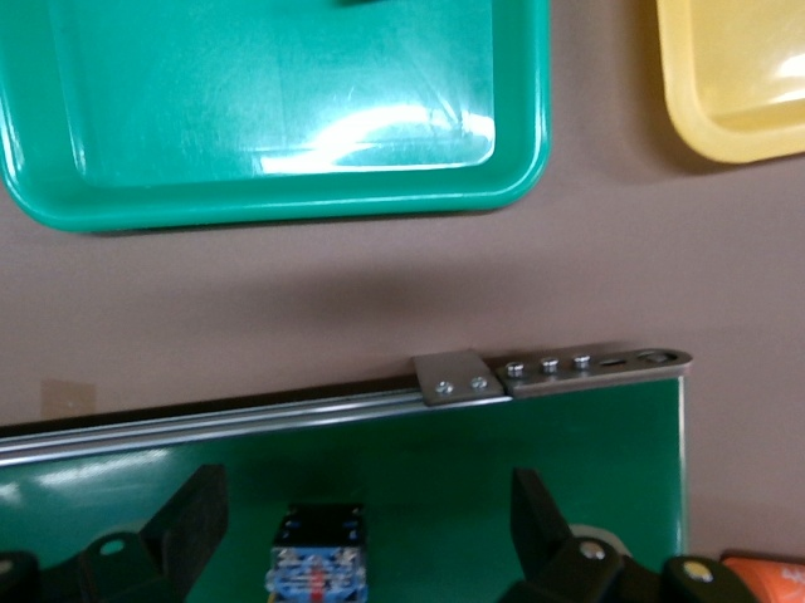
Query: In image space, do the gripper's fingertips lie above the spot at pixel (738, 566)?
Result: yes
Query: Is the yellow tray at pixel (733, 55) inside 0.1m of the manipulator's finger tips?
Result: no
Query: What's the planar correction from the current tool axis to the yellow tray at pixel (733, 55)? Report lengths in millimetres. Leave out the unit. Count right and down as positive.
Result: 176, -174
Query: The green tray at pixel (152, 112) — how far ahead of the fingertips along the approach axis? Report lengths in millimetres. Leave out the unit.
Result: 95
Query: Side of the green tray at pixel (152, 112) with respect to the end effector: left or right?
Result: left
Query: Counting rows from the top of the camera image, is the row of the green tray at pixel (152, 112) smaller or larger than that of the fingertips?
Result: smaller
